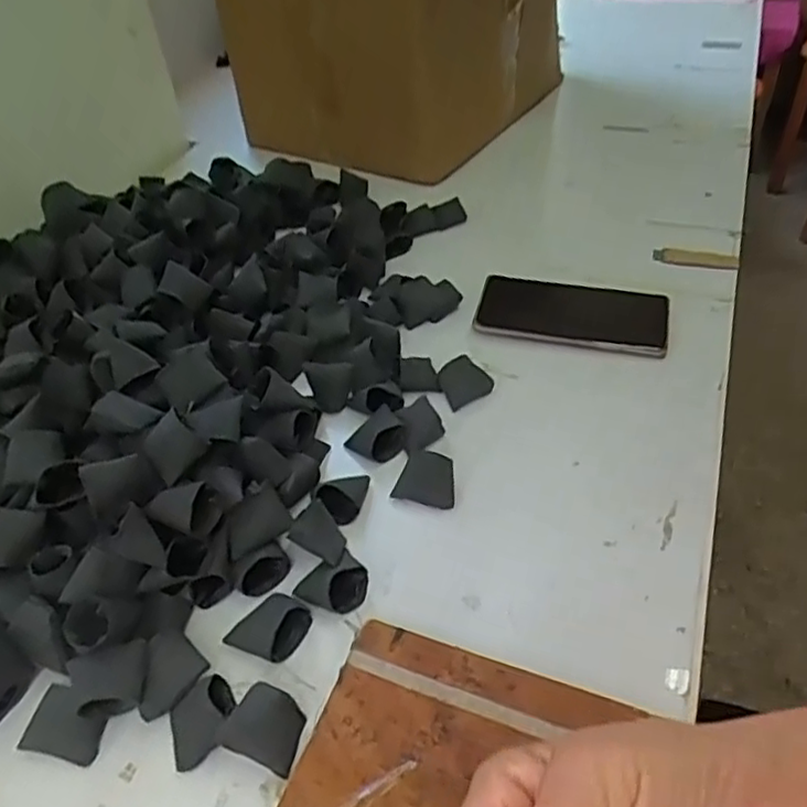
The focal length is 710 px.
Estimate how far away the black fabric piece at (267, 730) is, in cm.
37.7
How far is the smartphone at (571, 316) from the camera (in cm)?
61.3
